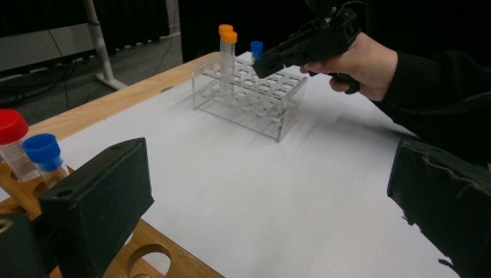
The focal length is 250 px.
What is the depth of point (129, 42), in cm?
225.0
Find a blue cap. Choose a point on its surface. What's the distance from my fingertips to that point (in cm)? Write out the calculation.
Where the fingertips would meet: pixel (266, 156), depth ≈ 11.4 cm
Blue cap: pixel (39, 145), depth ≈ 14.9 cm
Ahead = object depth - fingertip depth = 14.9 - 11.4 = 3.5 cm
Right of the fingertips ≈ -13.2 cm
Down from the fingertips ≈ -0.4 cm
Straight-line distance = sqrt(ahead^2 + right^2 + down^2) = sqrt(3.5^2 + (-13.2)^2 + (-0.4)^2) = 13.7 cm
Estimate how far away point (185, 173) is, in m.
0.302
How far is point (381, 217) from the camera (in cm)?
27.2
